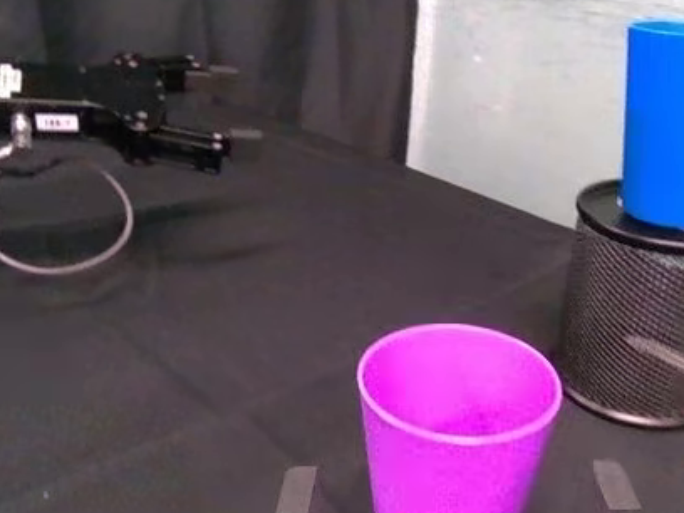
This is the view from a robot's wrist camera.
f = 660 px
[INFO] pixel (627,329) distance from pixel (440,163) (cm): 79.4
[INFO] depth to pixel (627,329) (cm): 29.1
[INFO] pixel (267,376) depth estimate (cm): 34.5
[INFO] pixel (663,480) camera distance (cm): 27.4
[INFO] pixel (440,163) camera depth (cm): 106.3
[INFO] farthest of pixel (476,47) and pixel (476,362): pixel (476,47)
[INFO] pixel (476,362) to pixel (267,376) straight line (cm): 14.6
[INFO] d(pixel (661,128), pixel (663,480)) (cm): 15.2
